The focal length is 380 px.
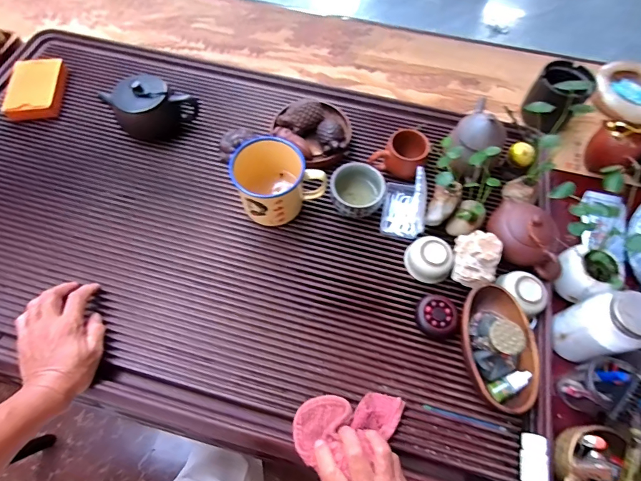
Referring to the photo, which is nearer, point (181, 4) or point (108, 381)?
point (108, 381)

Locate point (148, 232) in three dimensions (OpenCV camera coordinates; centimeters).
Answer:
(-25.2, -1.1, 55.2)

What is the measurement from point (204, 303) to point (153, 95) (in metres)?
0.323

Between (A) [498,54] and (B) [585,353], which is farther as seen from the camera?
(A) [498,54]

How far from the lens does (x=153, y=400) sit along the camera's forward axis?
0.465 meters

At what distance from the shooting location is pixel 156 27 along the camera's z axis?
0.818 metres

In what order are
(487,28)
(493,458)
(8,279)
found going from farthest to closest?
(487,28)
(8,279)
(493,458)

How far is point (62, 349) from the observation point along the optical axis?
1.399 ft

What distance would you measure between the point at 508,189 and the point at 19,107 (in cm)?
78.2

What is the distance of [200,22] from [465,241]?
0.735 metres

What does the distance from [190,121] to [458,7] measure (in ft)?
6.716

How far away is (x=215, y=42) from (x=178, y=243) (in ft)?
1.594

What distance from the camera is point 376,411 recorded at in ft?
1.439

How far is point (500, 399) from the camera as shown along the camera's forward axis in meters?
0.434

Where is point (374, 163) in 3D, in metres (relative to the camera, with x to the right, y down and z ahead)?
(0.082, -0.118, 0.577)

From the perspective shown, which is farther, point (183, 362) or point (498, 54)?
point (498, 54)

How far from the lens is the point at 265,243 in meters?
0.552

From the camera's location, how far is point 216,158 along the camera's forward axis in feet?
1.970

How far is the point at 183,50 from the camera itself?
0.774m

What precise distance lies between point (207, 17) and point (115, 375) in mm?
748

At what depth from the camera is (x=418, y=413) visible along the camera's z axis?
0.454 metres

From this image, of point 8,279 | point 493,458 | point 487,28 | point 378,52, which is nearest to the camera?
point 493,458

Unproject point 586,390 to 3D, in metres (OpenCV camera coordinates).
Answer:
(0.320, 0.180, 0.452)
